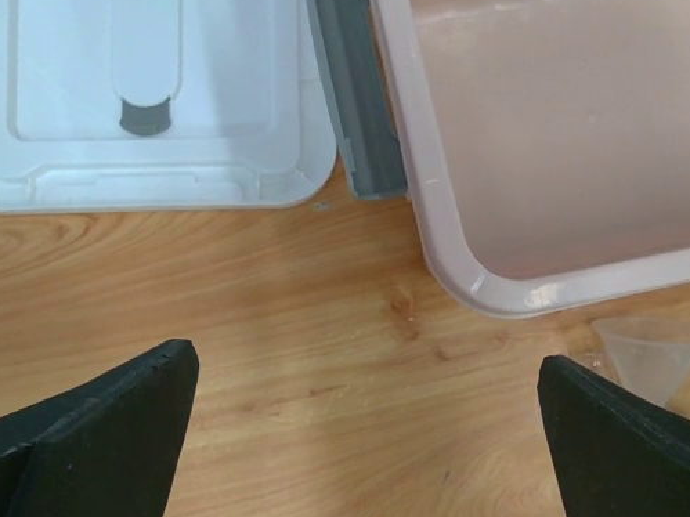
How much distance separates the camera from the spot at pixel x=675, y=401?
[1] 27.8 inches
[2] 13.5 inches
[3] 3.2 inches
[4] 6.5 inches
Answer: 2
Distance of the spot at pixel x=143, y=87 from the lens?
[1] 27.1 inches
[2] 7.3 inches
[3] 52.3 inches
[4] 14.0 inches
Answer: 4
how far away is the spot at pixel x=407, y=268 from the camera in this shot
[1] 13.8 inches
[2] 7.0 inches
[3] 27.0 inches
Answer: 1
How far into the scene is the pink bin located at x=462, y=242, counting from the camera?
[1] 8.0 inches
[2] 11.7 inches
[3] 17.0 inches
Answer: 1
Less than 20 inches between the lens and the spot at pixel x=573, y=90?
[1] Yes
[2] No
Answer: 1
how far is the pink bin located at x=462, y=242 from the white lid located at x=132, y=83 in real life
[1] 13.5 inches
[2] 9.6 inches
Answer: 2
